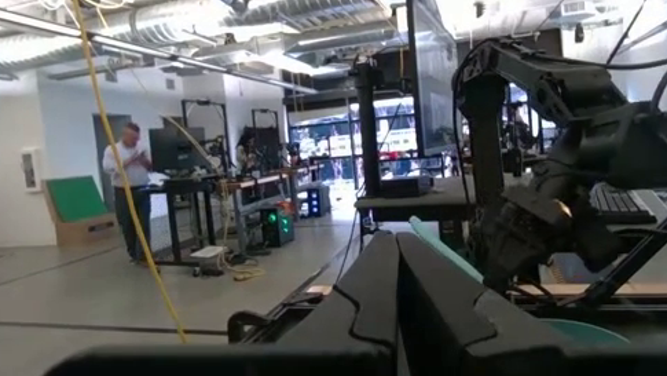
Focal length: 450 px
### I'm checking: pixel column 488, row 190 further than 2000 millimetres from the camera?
No.

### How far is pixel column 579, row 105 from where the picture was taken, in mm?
456 millimetres.

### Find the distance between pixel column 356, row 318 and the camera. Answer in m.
0.065 metres.

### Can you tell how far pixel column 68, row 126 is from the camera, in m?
6.103 metres.

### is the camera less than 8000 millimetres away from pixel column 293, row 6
Yes.

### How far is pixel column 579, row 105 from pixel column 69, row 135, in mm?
6845 millimetres.

